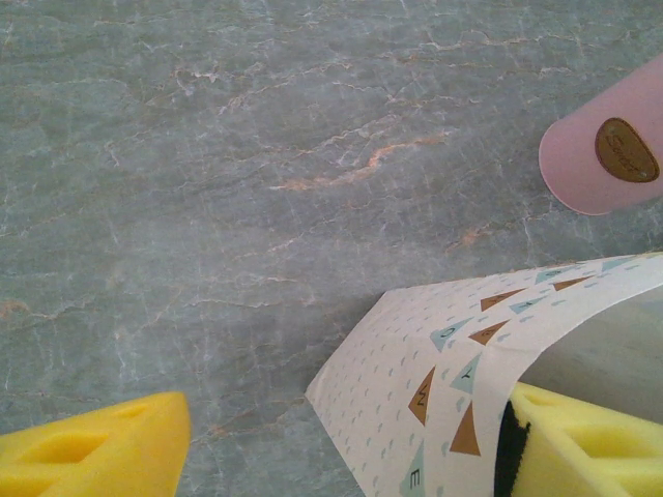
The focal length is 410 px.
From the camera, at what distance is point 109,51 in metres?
0.35

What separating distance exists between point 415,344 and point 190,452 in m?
0.22

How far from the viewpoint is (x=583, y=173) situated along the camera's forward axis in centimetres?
35.7

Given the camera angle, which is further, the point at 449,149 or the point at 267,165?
the point at 449,149

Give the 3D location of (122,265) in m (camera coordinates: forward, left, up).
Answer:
(0.322, 0.162, -0.013)

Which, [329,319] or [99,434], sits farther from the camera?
[329,319]

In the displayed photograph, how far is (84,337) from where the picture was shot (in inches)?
12.14

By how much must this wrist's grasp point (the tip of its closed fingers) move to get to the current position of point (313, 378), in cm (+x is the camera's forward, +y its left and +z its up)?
(23.8, 1.2, -7.0)

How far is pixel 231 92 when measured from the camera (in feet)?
1.19

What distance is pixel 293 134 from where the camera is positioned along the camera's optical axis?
366mm

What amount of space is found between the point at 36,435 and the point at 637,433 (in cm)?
10.1

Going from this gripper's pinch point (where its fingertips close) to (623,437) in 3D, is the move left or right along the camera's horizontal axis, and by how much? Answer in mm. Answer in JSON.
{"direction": "right", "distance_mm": 48}

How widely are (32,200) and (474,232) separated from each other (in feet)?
1.24

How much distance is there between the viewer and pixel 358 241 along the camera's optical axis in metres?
0.36

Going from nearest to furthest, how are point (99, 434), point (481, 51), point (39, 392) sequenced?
point (99, 434)
point (39, 392)
point (481, 51)

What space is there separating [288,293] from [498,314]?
0.22 metres

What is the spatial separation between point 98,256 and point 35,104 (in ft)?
0.46

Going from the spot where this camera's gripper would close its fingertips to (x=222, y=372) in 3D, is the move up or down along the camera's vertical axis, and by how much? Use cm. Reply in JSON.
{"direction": "down", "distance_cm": 6.2}

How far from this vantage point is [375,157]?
14.78 inches

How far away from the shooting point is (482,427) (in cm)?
8.7

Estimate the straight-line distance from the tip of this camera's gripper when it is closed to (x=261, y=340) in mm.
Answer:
245

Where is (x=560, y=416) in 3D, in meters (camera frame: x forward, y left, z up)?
(0.071, -0.041, -0.029)

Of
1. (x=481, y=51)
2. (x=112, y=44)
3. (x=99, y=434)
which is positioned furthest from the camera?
(x=481, y=51)

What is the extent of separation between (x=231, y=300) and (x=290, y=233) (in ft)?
0.24

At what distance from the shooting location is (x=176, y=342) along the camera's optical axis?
31.9cm

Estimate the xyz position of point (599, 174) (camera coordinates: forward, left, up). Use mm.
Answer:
(345, -233, 64)

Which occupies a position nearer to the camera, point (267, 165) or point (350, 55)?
point (267, 165)
